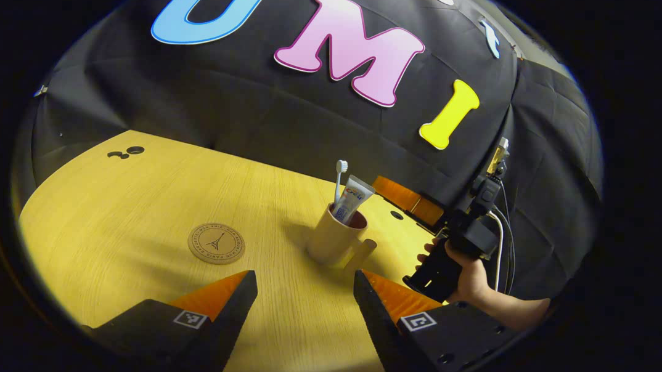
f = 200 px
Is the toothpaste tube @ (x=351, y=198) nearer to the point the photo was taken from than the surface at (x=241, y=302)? no
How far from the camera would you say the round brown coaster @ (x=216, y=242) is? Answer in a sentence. That's 24.2 cm.
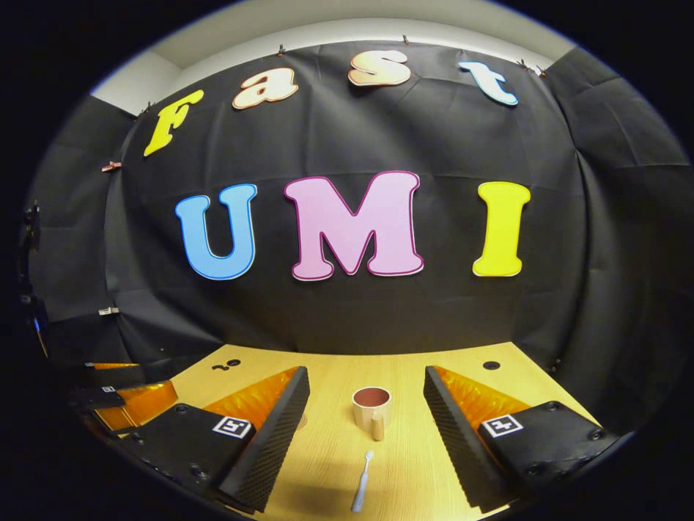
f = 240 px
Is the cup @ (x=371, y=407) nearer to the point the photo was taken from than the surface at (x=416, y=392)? yes
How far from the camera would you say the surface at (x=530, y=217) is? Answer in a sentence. That's 53.1 cm.
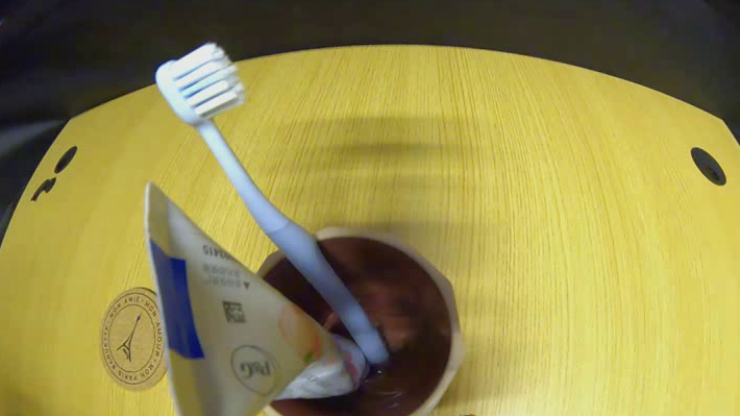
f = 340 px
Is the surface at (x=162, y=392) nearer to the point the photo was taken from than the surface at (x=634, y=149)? yes
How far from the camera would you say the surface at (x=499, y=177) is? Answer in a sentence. That's 23.3 cm.
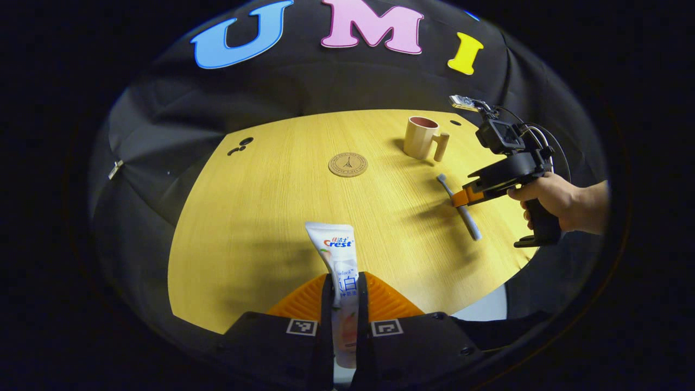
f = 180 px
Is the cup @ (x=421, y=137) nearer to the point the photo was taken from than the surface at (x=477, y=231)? no
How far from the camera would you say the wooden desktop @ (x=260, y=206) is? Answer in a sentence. That's 30.3 cm.
